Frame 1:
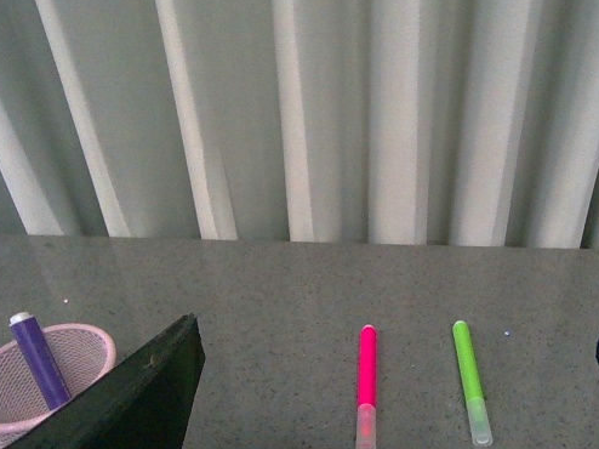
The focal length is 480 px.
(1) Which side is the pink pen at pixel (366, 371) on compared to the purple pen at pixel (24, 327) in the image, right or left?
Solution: Right
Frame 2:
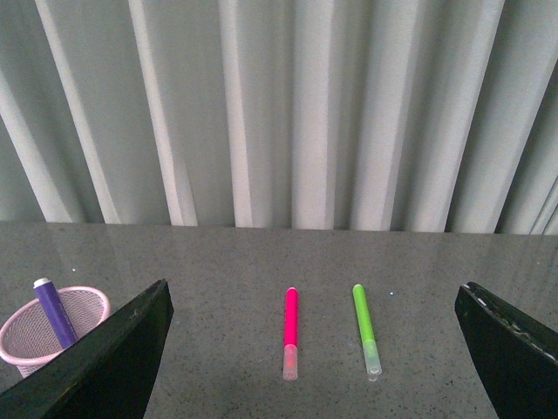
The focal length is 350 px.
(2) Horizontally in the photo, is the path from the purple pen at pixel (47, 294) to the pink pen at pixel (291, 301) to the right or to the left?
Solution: Right
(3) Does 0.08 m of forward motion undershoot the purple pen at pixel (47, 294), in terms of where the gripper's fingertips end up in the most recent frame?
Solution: Yes
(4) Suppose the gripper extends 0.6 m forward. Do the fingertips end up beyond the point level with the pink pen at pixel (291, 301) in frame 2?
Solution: Yes
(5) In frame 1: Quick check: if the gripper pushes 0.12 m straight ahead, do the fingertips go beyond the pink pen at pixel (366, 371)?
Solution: No
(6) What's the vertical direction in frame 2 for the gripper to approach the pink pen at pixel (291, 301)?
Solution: Down
